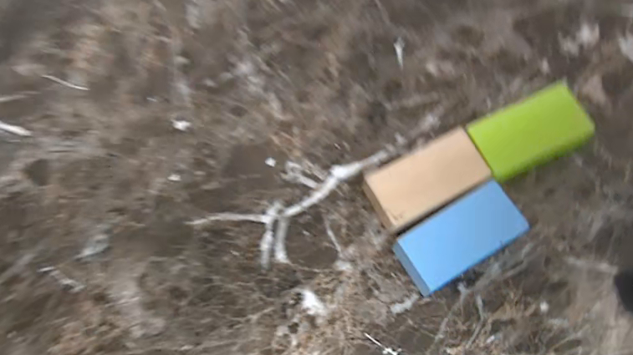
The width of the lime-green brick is 3.3 centimetres.
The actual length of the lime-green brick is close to 6.0 centimetres.
